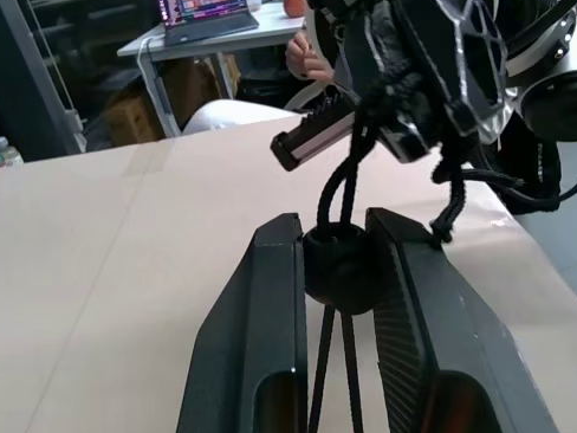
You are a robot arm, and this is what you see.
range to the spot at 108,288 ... 42.5cm
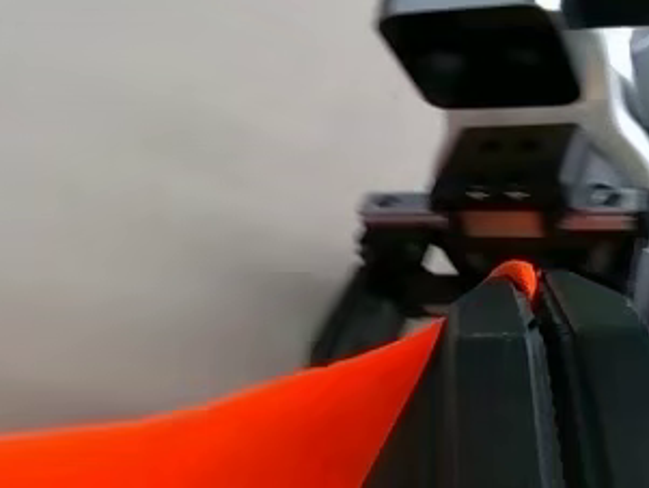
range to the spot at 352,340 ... 24.9cm
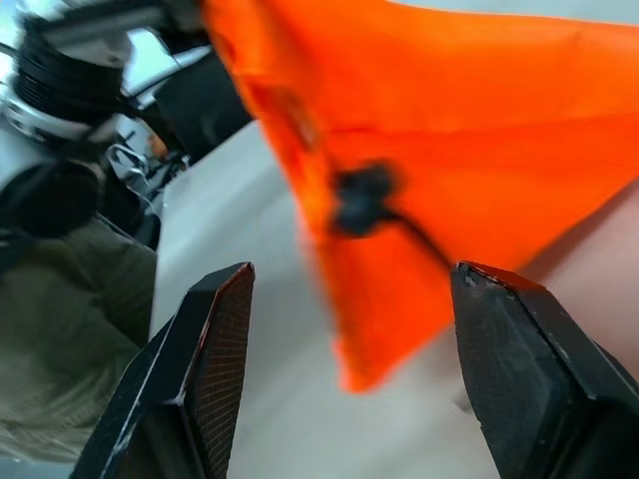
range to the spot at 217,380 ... 7.0cm
